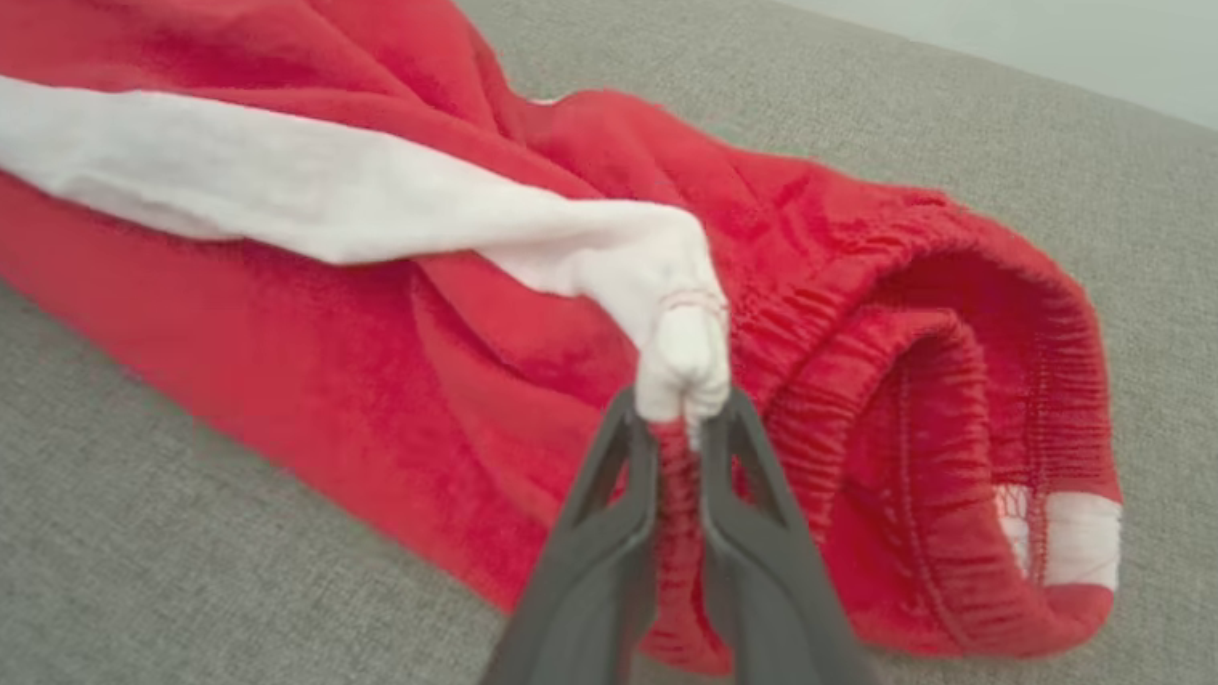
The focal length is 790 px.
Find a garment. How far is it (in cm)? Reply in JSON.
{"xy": [211, 130], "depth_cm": 14.3}
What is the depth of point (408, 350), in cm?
14.4
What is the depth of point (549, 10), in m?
0.296
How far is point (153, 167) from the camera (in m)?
0.146
